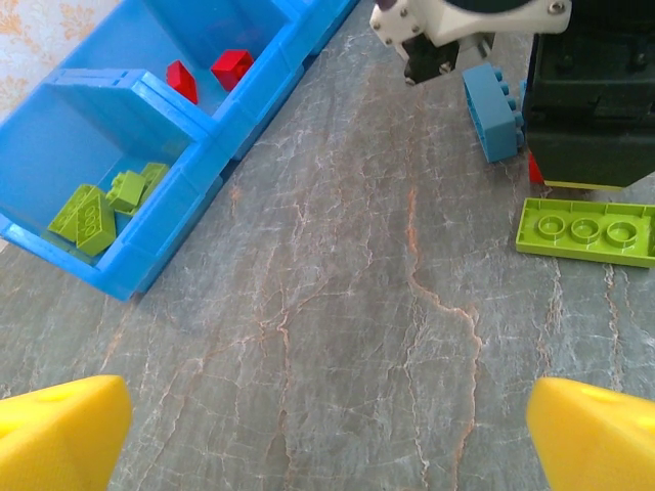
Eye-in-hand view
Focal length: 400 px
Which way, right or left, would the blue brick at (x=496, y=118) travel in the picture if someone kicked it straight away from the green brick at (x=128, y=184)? right
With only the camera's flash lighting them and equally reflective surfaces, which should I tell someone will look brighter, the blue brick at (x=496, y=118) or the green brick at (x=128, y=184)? the blue brick
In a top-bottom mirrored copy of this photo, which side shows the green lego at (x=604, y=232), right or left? right
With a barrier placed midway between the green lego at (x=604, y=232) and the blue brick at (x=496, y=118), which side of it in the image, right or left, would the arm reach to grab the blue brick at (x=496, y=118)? left
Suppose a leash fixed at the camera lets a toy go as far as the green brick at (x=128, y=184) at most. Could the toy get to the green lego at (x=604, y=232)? yes
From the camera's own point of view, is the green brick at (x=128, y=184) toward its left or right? left
